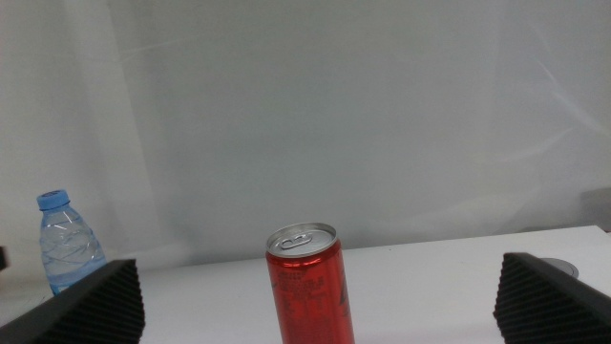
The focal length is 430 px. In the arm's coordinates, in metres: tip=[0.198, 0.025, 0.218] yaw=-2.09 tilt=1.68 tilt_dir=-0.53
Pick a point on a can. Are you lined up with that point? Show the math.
Can: pixel (309, 285)
Spot straight below the gripper: below the picture
Gap right in the picture ≈ -0.015 m
Gap up in the picture ≈ 0.156 m
Picture right, in the arm's axes = (cos(yaw), sin(yaw)) = (cos(-2.09), sin(-2.09)) = (-0.496, -0.868)
Picture up, in the arm's axes = (-sin(yaw), cos(yaw)) = (0.868, -0.496)
Move = gap right × picture right + gap up × picture up = -0.015 × (-0.496, -0.868) + 0.156 × (0.868, -0.496) = (0.143, -0.064) m
Goal = tip + move = (0.198, 0.025) + (0.143, -0.064) = (0.341, -0.039) m
Distance to move = √(0.143² + (-0.064)²) = 0.157 m
Lined up (within 0.02 m)? 0.157 ≥ 0.02, so no
